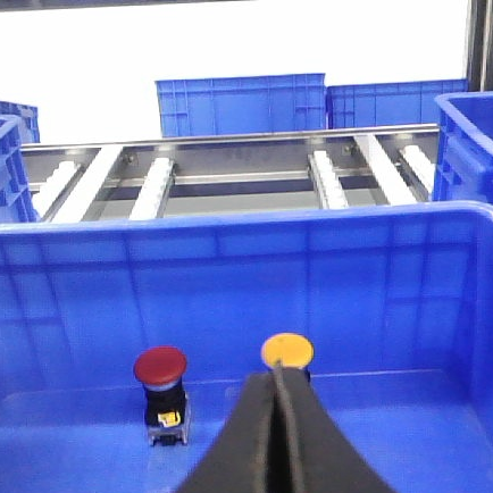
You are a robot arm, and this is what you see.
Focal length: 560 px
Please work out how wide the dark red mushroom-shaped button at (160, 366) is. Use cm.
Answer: 3.8 cm.
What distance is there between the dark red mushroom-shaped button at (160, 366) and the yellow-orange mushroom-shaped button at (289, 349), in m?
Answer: 0.095 m.
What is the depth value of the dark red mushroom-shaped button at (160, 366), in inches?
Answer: 16.2 in.
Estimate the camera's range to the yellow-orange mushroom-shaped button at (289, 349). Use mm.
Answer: 417 mm.
